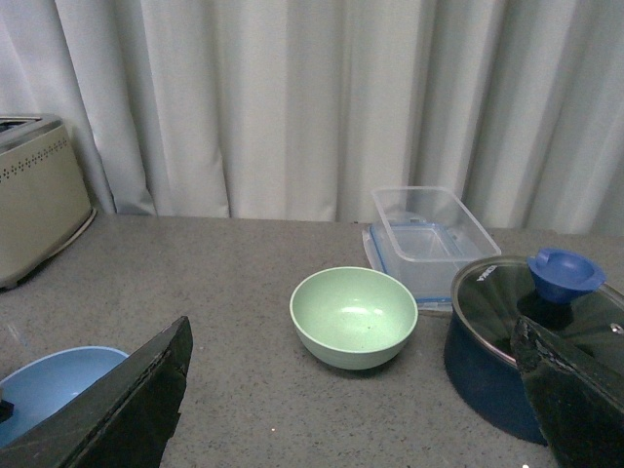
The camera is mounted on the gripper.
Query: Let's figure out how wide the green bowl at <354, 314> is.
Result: Just about 13.1 cm.
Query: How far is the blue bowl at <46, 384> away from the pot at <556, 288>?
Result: 46.3 cm or so.
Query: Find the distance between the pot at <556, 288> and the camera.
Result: Close to 31.7 cm.
